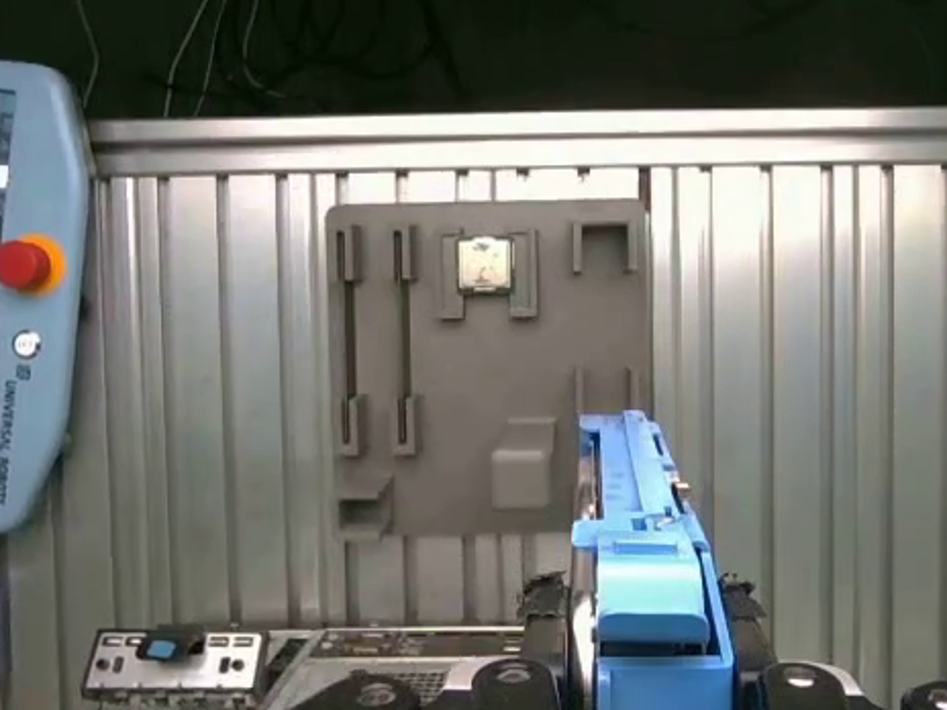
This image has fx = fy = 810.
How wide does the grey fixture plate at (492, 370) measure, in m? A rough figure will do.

0.21 m

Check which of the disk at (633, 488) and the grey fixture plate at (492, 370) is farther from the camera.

The grey fixture plate

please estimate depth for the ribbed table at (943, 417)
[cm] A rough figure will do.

53 cm

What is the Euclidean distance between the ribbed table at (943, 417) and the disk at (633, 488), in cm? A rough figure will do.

42 cm

